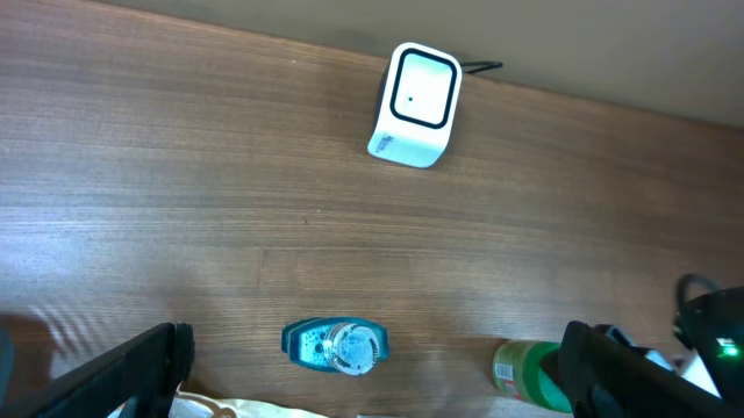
Operator: What three-part shift, in the hand's frame, reaches the white scanner?
(A) 2.2in right, 0.3in up and 15.2in forward
(B) 2.2in left, 0.3in up and 15.2in forward
Robot: A
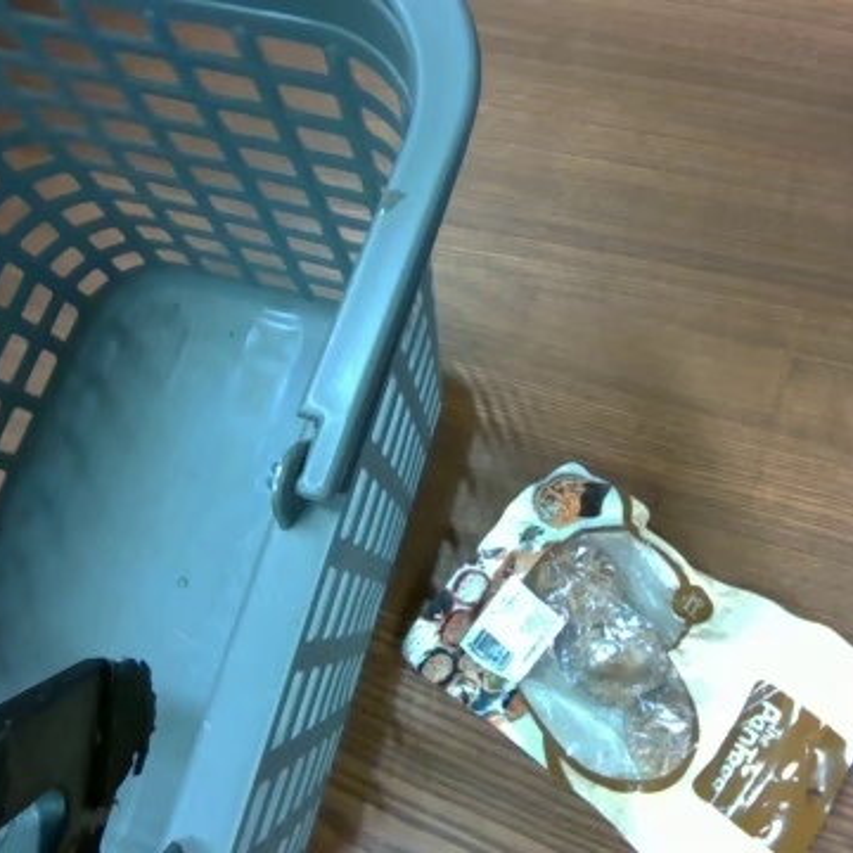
Operator: What three-part shift, in the hand's frame, reaches the snack pouch at (690, 702)?
(A) 3.6in right, 9.2in up and 8.9in forward
(B) 3.6in right, 9.2in down and 8.9in forward
(C) 3.6in left, 9.2in up and 8.9in forward
(D) 3.6in left, 9.2in down and 8.9in forward
Robot: B
